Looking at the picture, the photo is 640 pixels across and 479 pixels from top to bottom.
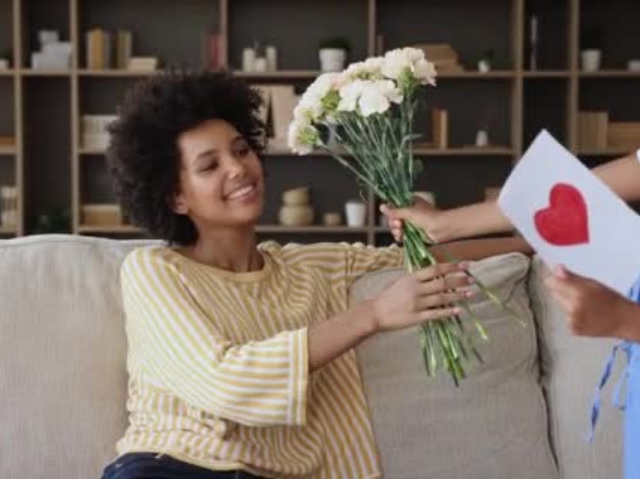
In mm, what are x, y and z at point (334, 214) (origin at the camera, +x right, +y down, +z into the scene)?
(77, -127, 5902)

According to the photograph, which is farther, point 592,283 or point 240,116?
point 240,116

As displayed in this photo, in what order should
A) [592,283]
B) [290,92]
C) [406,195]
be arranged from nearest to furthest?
[592,283], [406,195], [290,92]

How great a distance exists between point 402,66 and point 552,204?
0.56m

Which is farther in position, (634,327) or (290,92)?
(290,92)

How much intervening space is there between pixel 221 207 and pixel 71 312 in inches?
14.8

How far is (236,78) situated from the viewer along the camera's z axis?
7.50ft

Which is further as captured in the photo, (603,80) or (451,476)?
(603,80)

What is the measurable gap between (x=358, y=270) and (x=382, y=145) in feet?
1.69

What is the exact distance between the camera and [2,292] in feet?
7.26

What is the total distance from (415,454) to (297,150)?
25.4 inches

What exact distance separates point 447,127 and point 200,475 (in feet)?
14.1

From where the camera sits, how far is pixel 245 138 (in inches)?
87.1

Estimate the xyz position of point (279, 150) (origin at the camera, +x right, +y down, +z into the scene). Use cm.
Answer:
(-20, -44, 574)

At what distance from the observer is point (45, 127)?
6.08m

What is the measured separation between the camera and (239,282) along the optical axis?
2052 mm

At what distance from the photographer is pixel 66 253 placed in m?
2.29

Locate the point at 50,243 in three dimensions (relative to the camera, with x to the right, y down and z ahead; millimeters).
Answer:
(-541, 8, 2314)

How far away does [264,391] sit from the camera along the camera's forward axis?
183 centimetres

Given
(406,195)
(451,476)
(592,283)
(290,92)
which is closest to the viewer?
(592,283)

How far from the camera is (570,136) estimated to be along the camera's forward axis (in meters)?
5.66

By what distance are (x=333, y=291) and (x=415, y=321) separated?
47 centimetres

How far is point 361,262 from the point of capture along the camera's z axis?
225 centimetres
